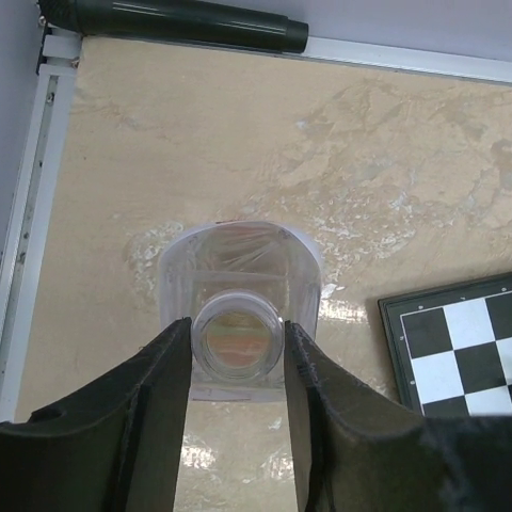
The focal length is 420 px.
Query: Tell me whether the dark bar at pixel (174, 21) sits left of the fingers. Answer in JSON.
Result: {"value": true}
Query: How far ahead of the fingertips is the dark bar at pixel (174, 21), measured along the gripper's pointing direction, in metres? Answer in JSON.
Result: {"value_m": 0.321}
